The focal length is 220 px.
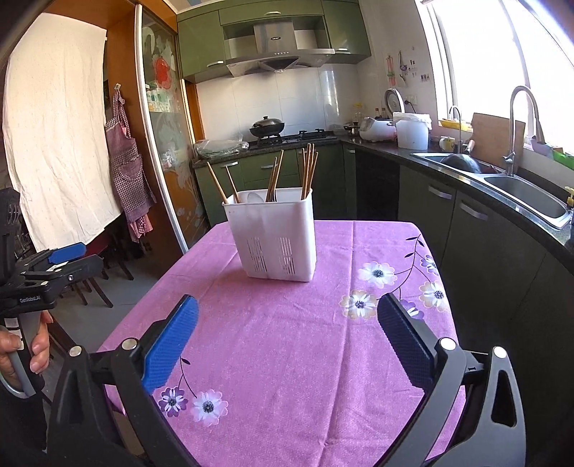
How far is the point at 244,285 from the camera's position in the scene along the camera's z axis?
0.41 meters

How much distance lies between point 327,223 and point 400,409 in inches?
18.47

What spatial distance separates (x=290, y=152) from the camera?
5.610ft

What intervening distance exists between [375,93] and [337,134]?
591 millimetres

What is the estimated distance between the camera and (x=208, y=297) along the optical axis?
1.279 ft

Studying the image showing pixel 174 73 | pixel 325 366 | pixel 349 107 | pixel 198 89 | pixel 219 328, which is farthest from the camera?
pixel 349 107

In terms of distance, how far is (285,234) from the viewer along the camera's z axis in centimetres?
34.6

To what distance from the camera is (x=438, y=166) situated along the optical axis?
700mm

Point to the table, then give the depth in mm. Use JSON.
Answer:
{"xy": [358, 359], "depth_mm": 242}

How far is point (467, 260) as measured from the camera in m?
0.56

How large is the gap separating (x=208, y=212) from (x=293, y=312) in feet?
5.77

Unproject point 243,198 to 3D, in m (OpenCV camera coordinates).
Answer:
(-0.075, -0.071, 0.395)

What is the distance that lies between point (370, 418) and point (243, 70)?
90.93 inches

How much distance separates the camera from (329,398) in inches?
7.98

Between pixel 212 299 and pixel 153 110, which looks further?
pixel 153 110

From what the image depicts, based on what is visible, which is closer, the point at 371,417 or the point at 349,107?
the point at 371,417

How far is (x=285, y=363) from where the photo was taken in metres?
0.26

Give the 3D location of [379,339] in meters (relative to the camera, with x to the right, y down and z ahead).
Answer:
(0.130, 0.140, 0.261)
